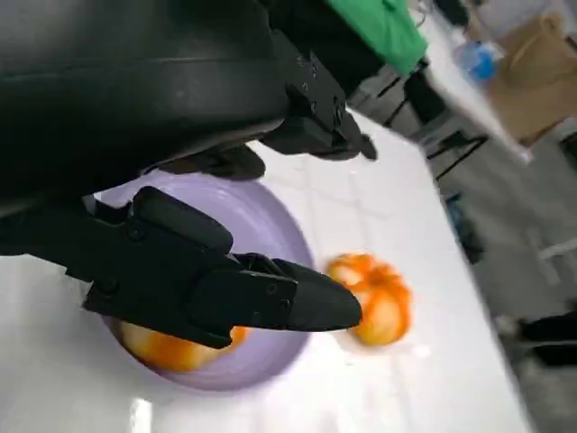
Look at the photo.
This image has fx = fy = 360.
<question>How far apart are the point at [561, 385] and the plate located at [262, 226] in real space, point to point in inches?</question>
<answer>~94.6 inches</answer>
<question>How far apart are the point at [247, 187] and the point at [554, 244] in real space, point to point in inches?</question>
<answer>~153.5 inches</answer>
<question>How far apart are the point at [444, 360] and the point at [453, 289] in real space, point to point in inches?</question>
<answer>~5.2 inches</answer>
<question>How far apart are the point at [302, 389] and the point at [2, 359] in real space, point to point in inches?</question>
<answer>~8.3 inches</answer>
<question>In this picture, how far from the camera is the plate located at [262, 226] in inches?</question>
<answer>~13.9 inches</answer>
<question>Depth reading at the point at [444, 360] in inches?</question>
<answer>~17.3 inches</answer>
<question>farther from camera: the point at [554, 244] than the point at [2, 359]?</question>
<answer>yep</answer>
